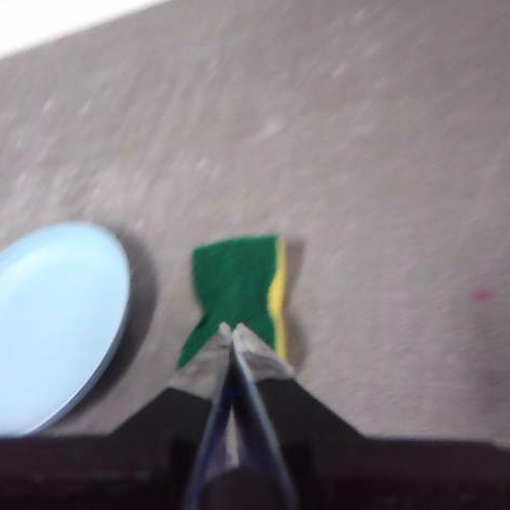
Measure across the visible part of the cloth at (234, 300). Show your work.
True span ≈ 6.1 cm
Endpoints: (197, 300), (285, 300)
Span in pixels = 285 - 197 = 88 px
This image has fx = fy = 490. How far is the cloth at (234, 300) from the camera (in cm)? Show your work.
Depth = focal length · true span / span in pixels = 490 · 6.1 / 88 = 34.0 cm
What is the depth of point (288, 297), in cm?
34.7
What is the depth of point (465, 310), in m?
0.292
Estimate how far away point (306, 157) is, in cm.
41.8
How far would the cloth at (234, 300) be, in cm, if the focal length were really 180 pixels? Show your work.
Depth = focal length · true span / span in pixels = 180 · 6.1 / 88 = 12.5 cm
